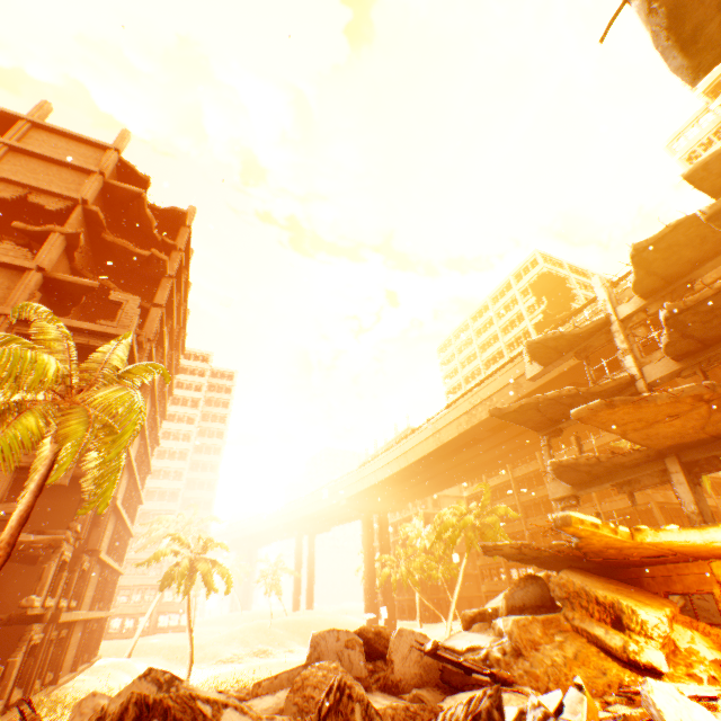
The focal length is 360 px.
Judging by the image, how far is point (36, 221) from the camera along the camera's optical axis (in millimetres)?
23516

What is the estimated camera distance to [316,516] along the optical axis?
6850 centimetres

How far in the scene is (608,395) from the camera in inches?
565

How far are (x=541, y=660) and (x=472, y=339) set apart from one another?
53.7m

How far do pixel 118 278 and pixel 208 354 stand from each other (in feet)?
131

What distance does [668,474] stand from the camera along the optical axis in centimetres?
1172

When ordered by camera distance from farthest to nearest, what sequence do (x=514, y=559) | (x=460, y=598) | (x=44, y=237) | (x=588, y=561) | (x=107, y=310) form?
1. (x=460, y=598)
2. (x=107, y=310)
3. (x=44, y=237)
4. (x=514, y=559)
5. (x=588, y=561)

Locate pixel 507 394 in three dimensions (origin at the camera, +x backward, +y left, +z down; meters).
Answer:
(-30.08, -12.27, 2.87)

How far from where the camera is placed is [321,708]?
13.8ft

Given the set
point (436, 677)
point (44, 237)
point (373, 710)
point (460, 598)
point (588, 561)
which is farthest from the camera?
point (460, 598)

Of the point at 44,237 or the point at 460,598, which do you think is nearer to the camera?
the point at 44,237

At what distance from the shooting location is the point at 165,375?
1404cm

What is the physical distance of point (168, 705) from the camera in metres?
3.00

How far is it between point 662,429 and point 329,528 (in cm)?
7598

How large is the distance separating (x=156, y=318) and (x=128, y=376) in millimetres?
14875

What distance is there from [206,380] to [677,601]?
64.2 m

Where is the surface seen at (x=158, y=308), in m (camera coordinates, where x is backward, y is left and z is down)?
(-26.30, 14.75, -3.82)

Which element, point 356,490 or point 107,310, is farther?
point 356,490

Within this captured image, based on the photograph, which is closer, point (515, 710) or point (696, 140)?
point (515, 710)

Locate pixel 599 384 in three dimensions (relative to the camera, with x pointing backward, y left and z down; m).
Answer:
(-14.32, -9.51, 0.96)

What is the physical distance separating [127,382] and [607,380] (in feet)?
58.8

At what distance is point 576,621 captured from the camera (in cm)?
1009

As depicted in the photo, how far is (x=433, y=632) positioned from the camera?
44.9 metres
